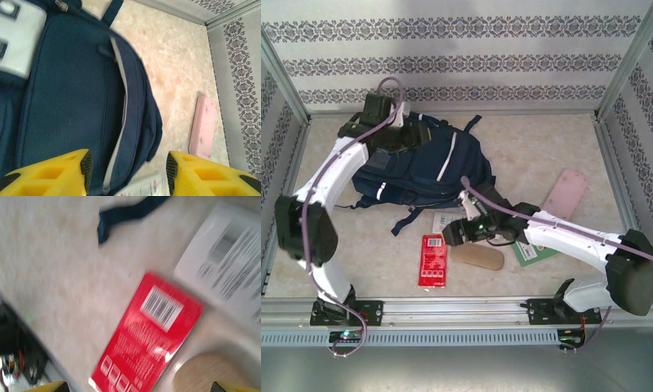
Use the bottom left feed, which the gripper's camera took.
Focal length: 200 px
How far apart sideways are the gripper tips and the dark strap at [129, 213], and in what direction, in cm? 1.1 left
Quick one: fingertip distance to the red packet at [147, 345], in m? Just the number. 0.111
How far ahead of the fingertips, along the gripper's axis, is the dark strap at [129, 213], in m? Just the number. 0.183
